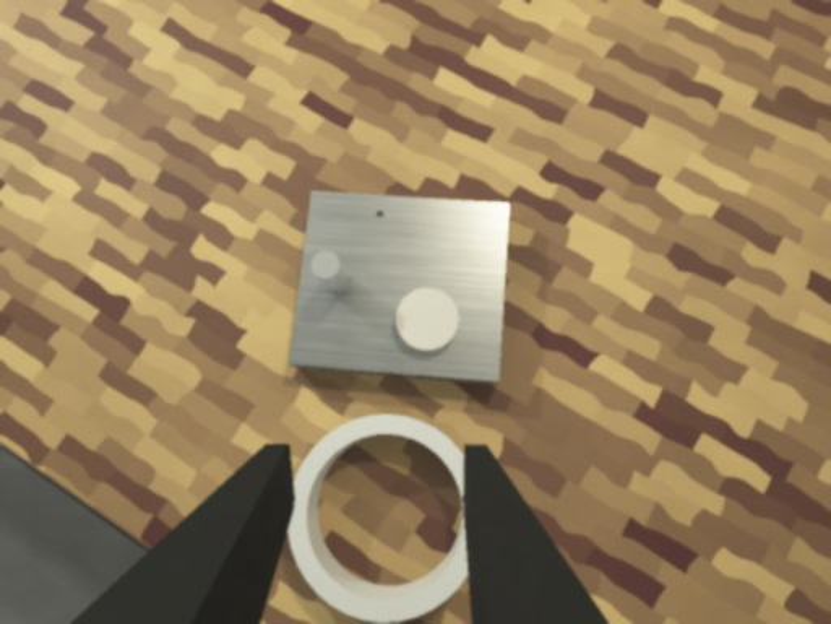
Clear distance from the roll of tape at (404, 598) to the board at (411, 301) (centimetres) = 2.1 centimeters
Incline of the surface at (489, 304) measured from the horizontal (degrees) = 0°
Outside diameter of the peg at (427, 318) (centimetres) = 3.2 centimeters
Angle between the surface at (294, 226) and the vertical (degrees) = 90°
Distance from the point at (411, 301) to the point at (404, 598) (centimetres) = 14.2 centimeters
